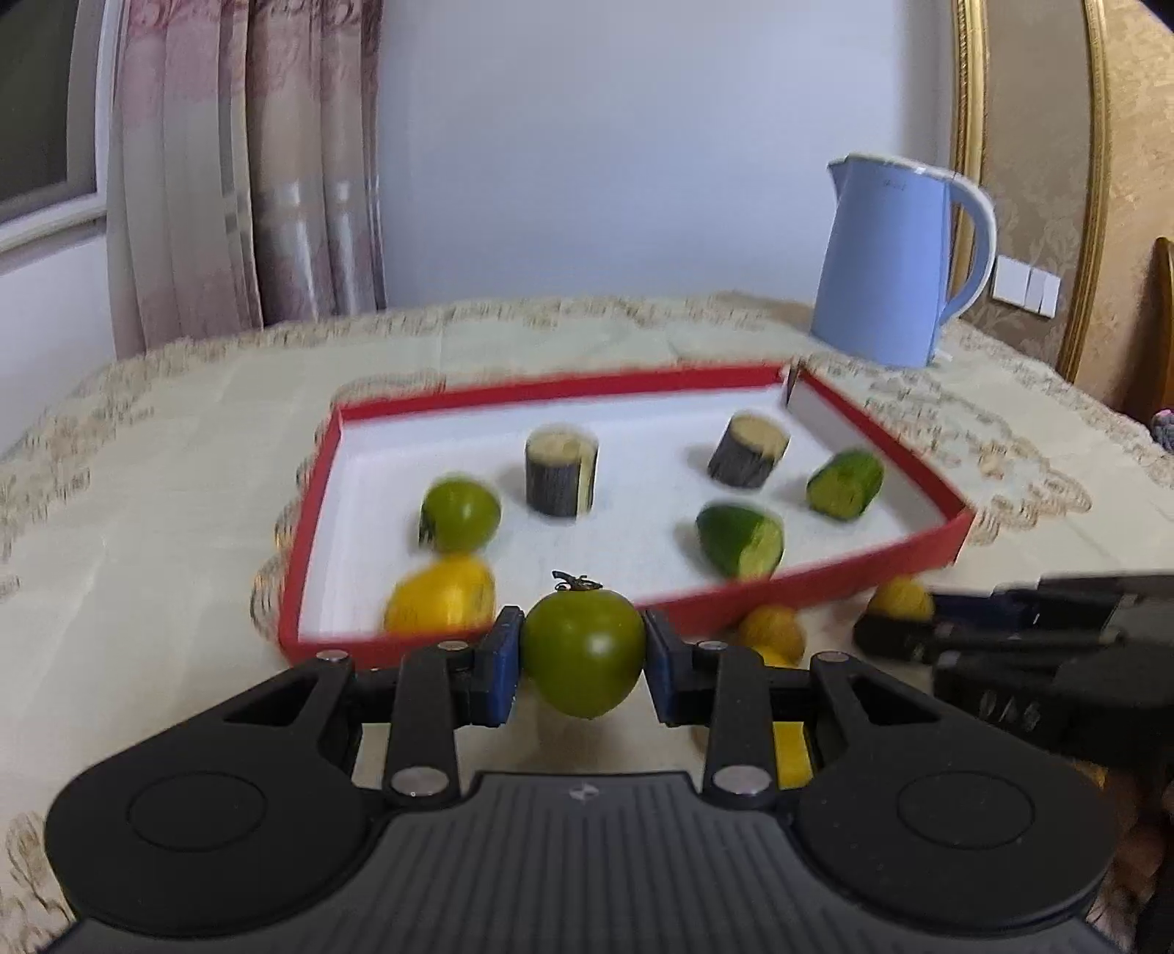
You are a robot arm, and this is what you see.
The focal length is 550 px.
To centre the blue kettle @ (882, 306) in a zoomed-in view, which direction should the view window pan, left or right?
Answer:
right
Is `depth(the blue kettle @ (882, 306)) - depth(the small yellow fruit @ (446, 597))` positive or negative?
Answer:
positive
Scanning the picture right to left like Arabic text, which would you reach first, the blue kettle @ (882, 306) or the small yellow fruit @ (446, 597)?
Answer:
the blue kettle
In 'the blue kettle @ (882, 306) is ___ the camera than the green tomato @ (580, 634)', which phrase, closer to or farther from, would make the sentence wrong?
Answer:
closer to
